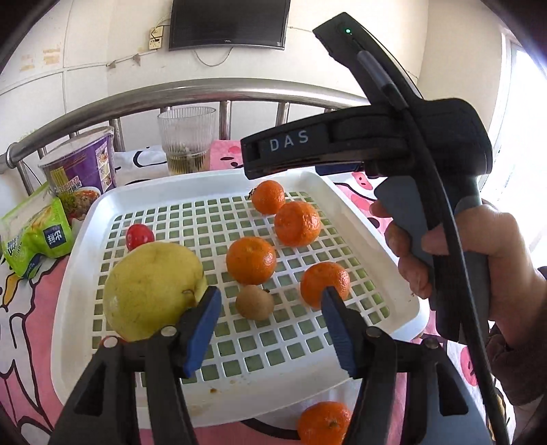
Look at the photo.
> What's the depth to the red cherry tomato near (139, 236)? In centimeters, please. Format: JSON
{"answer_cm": 16.4}
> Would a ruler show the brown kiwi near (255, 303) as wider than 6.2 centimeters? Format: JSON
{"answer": false}
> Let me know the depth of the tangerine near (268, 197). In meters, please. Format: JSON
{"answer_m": 0.221}
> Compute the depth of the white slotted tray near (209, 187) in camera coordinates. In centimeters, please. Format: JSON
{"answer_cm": 25.1}
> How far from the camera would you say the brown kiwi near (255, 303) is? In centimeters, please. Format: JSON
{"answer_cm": 14.2}
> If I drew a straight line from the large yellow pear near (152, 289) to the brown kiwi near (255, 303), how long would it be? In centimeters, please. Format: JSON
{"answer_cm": 7.4}
